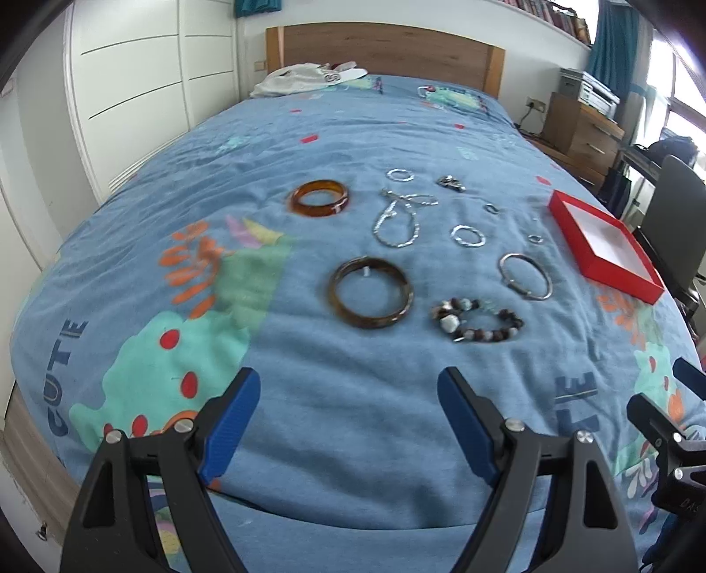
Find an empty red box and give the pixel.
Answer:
[605, 245]

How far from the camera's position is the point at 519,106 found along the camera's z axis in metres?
1.292

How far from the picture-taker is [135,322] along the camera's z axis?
212 millimetres

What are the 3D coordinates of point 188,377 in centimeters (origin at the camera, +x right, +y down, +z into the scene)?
(-13.0, 6.6, 18.4)

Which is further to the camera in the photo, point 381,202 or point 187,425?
point 381,202

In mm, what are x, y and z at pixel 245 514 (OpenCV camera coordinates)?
(-68, 143, 124)

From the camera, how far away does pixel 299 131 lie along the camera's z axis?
52.8 cm

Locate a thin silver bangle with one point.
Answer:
(526, 277)

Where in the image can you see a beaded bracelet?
(477, 318)

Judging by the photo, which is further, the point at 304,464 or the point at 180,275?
the point at 180,275

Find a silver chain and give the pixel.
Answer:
(399, 218)

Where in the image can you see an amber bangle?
(319, 197)

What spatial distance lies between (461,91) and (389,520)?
1669mm

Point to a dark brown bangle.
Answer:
(371, 292)

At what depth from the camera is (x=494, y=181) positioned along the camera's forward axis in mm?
414

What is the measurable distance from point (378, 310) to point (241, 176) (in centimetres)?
31.2

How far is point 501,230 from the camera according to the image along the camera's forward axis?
304 mm

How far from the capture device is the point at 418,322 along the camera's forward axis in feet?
0.733

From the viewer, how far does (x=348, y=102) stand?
846 millimetres

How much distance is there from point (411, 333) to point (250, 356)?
5.09 inches

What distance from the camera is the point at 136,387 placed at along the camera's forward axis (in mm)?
171

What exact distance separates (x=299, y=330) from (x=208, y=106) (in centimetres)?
175.2

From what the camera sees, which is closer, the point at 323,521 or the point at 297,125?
the point at 323,521
